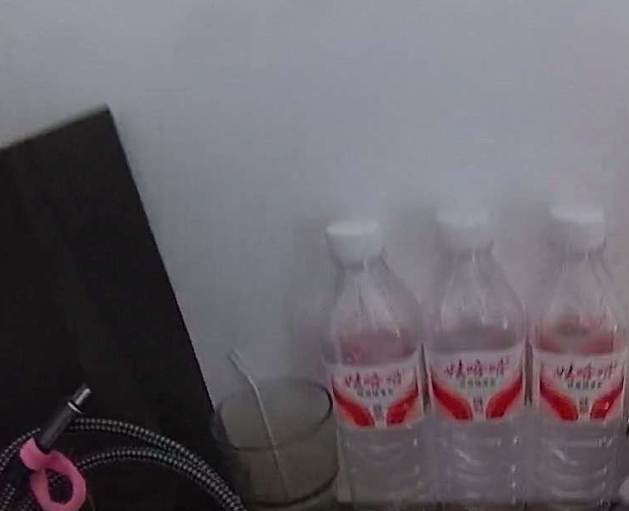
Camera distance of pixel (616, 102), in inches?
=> Roughly 12.9 inches.
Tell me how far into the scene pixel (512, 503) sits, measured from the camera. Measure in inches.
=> Approximately 14.9 inches.
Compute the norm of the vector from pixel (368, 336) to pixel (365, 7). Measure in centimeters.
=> Around 19.6 centimeters, point to point.
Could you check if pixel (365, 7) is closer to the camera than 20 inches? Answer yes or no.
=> Yes.
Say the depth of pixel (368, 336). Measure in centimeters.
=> Close to 36.3 centimeters.
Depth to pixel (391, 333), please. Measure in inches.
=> Estimated at 14.2 inches.
